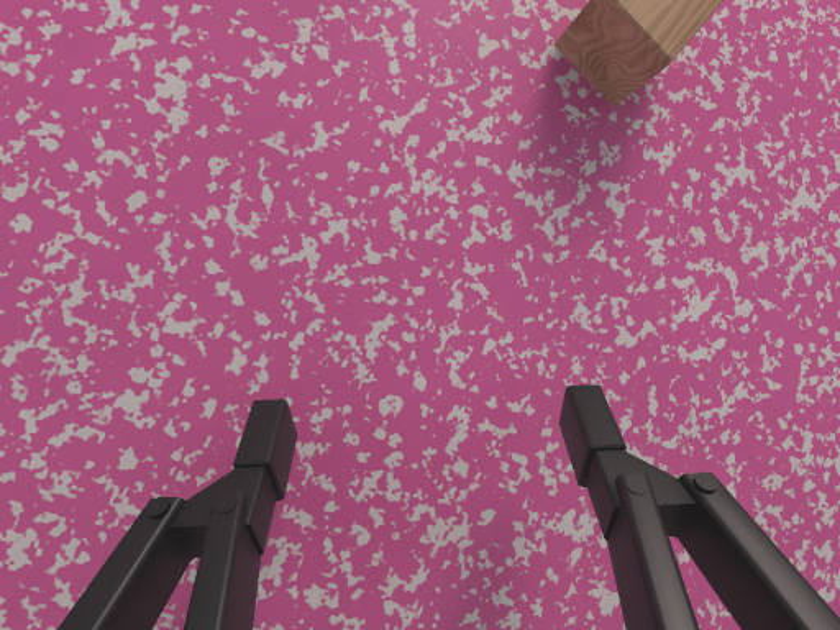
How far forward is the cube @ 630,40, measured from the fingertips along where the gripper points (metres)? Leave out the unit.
0.076
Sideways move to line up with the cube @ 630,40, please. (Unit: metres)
right 0.064
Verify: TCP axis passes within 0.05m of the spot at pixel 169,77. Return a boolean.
False
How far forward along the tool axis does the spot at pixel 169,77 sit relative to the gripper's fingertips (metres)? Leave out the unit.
0.069
